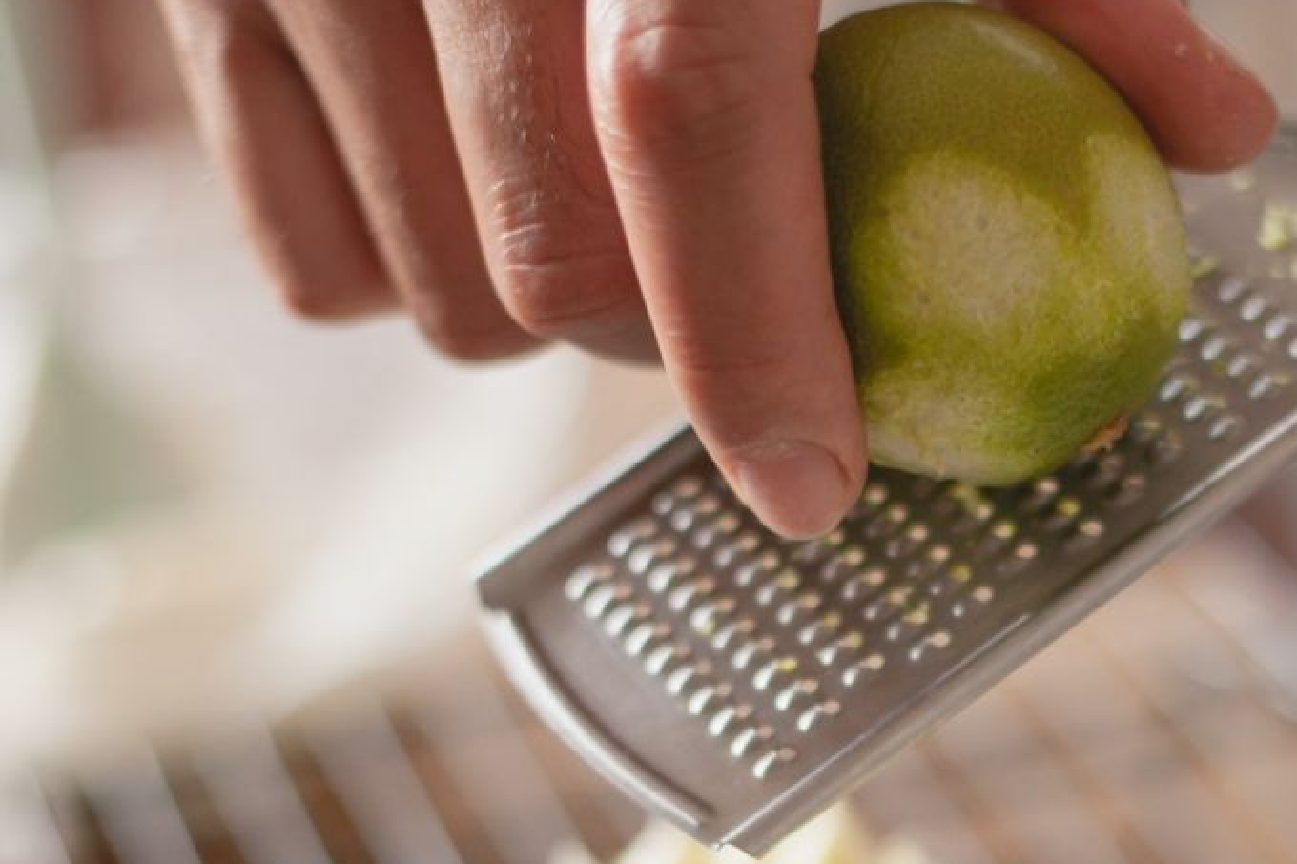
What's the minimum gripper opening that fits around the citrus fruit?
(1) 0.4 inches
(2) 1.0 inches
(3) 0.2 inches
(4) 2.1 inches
(4)
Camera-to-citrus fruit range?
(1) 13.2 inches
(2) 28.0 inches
(1)
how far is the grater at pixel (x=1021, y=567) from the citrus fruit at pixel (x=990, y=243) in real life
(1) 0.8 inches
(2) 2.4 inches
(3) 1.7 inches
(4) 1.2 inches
(3)
